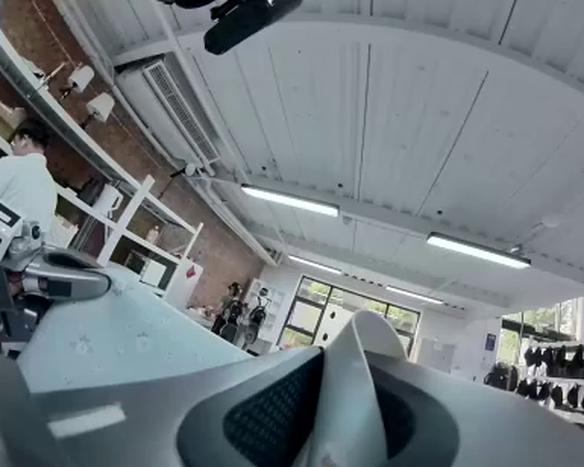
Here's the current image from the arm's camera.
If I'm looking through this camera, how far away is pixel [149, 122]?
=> About 2.37 metres
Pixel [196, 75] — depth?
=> About 1.92 metres
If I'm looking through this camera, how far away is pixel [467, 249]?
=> About 1.91 metres
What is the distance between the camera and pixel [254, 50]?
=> About 1.51 metres
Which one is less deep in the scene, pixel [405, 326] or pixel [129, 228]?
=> Pixel [129, 228]
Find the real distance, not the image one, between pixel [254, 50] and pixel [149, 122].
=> About 1.59 metres
